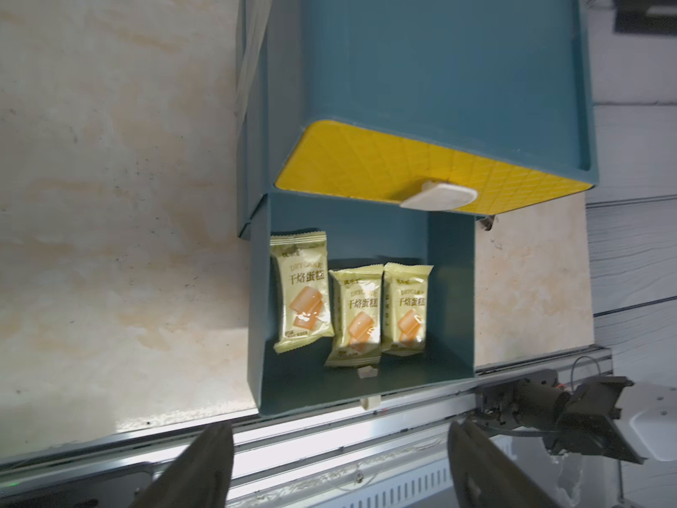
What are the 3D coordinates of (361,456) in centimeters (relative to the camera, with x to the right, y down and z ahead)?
(2.7, 23.2, 34.2)

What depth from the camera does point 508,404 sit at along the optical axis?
436 mm

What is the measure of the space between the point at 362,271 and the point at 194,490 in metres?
0.214

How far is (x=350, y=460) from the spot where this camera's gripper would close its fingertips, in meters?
0.301

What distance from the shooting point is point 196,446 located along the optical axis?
75 millimetres

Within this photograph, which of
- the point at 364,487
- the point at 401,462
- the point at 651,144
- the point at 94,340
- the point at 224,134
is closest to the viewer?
the point at 94,340

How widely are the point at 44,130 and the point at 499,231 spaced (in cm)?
59.2

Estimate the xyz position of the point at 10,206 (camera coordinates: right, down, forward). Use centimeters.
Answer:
(-26.0, -3.5, 21.7)

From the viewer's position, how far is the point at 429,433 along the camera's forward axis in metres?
0.393

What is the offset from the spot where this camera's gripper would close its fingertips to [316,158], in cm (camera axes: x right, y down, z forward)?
(-0.6, -9.1, 2.8)

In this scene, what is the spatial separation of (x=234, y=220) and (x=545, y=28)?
0.894 feet

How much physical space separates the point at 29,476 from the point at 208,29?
15.96 inches

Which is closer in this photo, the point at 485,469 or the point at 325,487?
the point at 485,469

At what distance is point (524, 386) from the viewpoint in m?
0.453

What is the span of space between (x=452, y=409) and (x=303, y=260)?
12.98 inches

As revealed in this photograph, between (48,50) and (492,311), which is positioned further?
(492,311)

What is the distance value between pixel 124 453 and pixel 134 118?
11.08 inches

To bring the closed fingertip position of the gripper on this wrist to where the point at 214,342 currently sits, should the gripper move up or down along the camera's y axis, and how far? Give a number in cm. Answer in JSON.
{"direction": "down", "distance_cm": 3.0}

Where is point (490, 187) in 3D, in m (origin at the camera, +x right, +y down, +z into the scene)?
(0.089, -0.036, 0.173)

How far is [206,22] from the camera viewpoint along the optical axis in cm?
30.2

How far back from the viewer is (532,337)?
1.687 ft

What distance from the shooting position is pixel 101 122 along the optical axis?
0.823ft

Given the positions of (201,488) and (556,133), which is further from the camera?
(556,133)

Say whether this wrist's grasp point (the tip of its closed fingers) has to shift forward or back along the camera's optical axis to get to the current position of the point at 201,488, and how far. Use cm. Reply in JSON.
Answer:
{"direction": "back", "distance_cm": 2.4}

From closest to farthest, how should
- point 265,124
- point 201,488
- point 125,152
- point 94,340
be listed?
point 201,488 < point 265,124 < point 94,340 < point 125,152

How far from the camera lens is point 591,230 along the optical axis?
1.939 feet

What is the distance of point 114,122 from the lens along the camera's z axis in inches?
10.05
